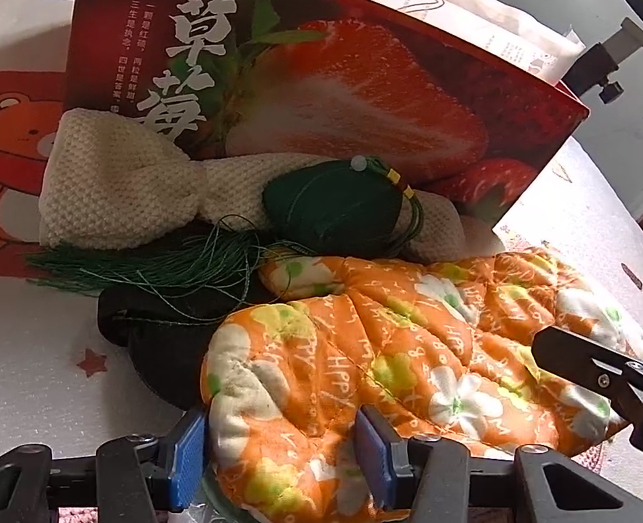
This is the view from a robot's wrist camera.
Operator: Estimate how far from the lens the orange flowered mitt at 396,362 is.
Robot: It's about 0.17 m away.
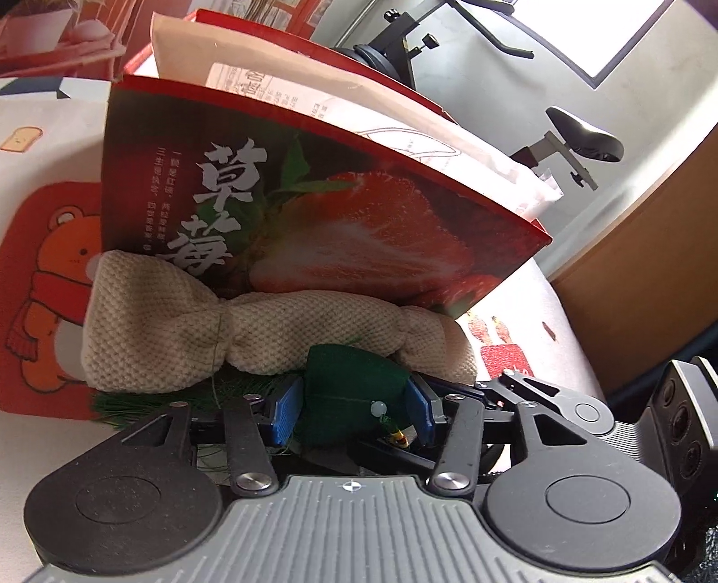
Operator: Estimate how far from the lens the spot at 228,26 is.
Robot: It's about 0.22 m away.
